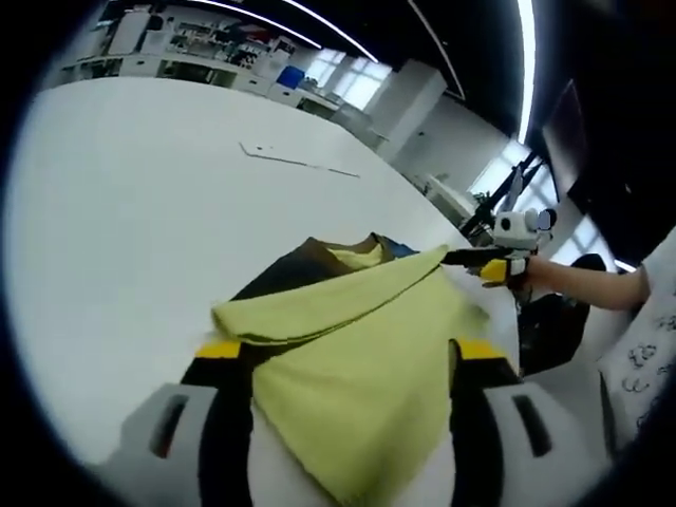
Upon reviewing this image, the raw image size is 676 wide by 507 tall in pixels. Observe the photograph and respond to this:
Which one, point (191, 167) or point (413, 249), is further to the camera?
point (413, 249)

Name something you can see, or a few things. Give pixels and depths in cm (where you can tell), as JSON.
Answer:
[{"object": "garment", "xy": [359, 350], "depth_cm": 16.6}, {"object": "white worktop", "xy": [127, 211]}]

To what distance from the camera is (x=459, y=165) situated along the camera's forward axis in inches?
164.32

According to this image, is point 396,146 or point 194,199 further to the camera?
point 396,146

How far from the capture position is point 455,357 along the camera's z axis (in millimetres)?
86

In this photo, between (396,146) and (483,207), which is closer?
(483,207)

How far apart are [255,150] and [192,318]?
0.305 m

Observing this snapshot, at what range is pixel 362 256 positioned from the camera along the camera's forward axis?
0.268 metres

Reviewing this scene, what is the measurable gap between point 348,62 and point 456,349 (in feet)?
22.249

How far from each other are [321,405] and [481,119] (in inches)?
218.82

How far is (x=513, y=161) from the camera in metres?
3.491

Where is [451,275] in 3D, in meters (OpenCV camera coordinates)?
(0.208, 0.053, 0.412)

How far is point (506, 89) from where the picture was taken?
2349mm

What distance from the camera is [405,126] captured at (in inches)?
155.42

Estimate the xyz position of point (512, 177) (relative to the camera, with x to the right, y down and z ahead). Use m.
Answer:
(0.710, -0.305, 0.729)

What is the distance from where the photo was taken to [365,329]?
0.186 m

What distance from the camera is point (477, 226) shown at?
1.046 m

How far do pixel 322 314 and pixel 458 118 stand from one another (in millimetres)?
5497
